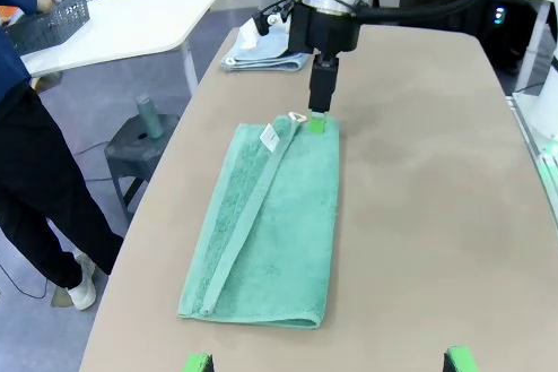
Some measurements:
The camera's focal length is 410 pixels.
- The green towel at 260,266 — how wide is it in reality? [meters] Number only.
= 0.172
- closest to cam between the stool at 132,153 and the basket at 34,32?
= basket
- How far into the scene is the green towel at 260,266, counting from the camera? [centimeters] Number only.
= 48.9
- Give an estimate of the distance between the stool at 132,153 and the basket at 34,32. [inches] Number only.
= 22.7
